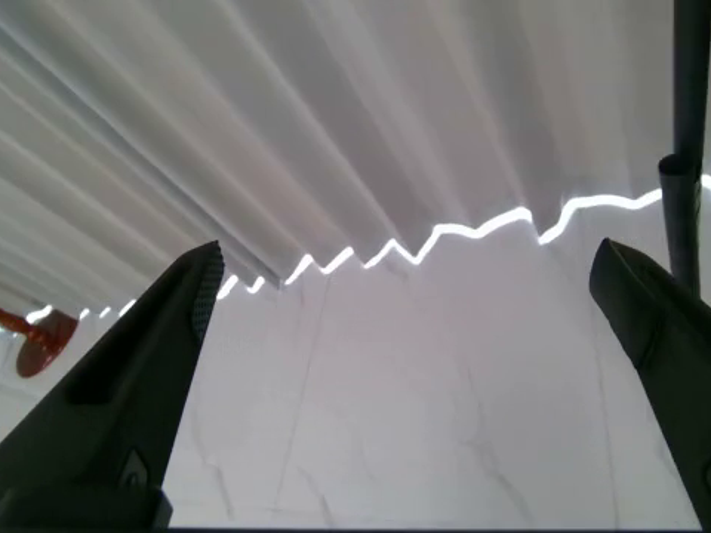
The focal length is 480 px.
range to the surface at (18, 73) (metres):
1.06
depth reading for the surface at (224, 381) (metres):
1.48
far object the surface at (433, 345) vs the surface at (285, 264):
surface at (285, 264)
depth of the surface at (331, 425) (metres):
1.20
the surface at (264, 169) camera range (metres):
1.21
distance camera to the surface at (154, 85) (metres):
1.05
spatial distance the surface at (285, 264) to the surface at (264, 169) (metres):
0.40
